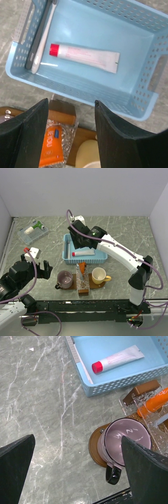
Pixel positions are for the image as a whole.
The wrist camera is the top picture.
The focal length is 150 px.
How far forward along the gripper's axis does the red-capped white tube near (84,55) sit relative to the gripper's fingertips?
0.186 metres forward.
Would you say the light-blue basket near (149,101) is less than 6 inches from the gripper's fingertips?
No
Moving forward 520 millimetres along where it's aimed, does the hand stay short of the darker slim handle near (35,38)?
No
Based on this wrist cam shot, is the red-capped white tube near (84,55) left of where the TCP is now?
No
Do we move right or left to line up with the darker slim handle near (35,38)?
My answer: left.
